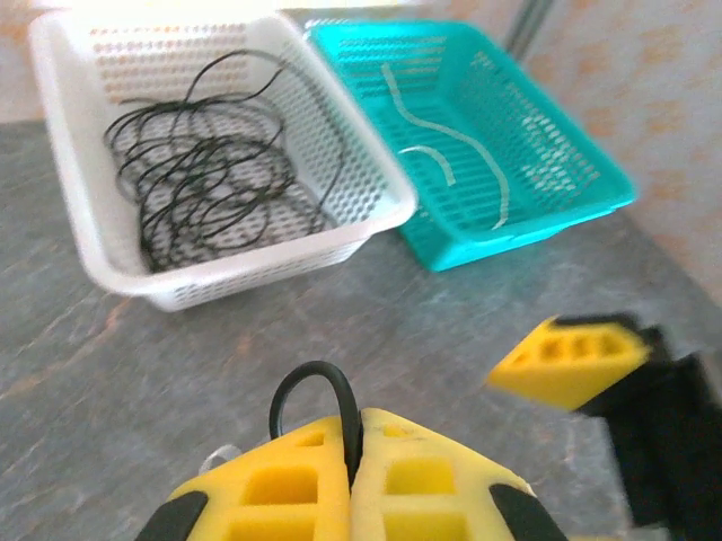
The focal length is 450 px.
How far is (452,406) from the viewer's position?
402 mm

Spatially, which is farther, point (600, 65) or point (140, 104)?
point (600, 65)

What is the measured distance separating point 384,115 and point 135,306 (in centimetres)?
41.2

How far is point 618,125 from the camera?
2.168ft

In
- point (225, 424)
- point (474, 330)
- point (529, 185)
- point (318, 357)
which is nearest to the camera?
point (225, 424)

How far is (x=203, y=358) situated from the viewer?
1.237 feet

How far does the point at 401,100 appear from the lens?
63.7 cm

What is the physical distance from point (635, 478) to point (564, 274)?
0.360 metres

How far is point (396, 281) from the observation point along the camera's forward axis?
18.39 inches

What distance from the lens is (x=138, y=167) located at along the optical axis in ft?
1.521

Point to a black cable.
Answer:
(348,408)

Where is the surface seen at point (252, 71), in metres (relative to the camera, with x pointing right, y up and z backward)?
(-0.129, 0.249, -0.550)

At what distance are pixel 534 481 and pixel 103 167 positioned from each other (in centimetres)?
48.7

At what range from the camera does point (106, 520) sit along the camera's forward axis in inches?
11.82

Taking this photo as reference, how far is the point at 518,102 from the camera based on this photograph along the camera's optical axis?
0.571 m

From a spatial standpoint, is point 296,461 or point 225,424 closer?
point 296,461

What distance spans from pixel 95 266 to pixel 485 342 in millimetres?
350

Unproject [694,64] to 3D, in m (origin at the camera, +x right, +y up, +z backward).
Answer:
(0.431, 0.264, -0.560)
